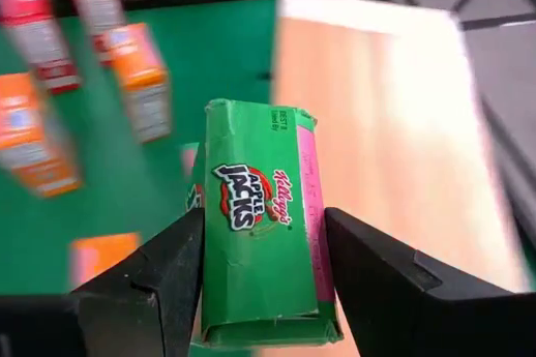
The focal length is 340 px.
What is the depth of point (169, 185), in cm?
40.5
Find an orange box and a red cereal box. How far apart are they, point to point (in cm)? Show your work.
Orange box: at (26, 143), depth ≈ 28.6 cm
Red cereal box: at (28, 20), depth ≈ 34.3 cm
Difference in the image plane ≈ 13.6 cm
Depth difference = 34.3 - 28.6 = 5.7 cm
Straight-line distance = sqrt(difference in the image plane^2 + depth difference^2) = sqrt(13.6^2 + 5.7^2) = 14.7 cm
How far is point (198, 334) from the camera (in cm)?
9.0
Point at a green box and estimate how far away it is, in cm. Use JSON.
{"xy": [267, 291], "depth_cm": 8.7}
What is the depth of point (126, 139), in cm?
42.6
